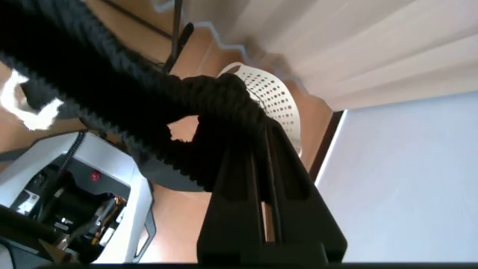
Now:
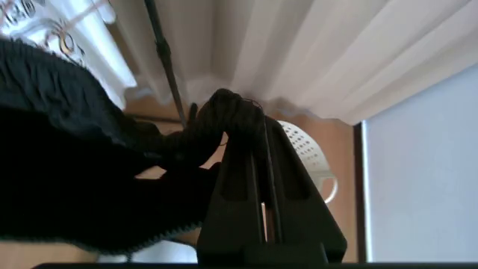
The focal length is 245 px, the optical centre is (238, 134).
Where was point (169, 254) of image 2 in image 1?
[115, 163]
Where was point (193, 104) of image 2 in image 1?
[189, 24]
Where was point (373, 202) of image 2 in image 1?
[322, 185]
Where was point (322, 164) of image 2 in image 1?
[294, 133]
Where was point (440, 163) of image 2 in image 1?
[397, 169]
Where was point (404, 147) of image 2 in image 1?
[372, 146]
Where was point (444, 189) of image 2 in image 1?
[389, 192]
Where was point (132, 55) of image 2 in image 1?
out of view
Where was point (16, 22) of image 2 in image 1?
out of view
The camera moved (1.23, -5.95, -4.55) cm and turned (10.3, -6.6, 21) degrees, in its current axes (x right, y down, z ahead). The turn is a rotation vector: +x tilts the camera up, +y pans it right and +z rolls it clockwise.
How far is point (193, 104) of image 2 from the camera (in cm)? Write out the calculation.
In image 1: (189, 24)
Lens distortion: small
Without the rotation = (189, 24) rotated by (-10.3, 6.6, -21) degrees = (194, 92)
Disparity in y = 92 - 104 = -12 px
Pixels from centre = 92 - 134 = -42 px
Depth = (focal length × move down - pixels from centre × move ahead) / disparity = (245 × (-5.95) - (-42) × (-4.55)) / (-12) = (-1457.75 - 191.1) / (-12) = -1648.85 / (-12) = 137.4 cm
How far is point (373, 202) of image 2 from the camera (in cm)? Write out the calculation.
In image 1: (322, 185)
Lens distortion: small
Without the rotation = (322, 185) rotated by (-10.3, 6.6, -21) degrees = (382, 193)
Disparity in x = 382 - 373 = 9 px, too small to triangulate
Depth ≈ 121.0 cm
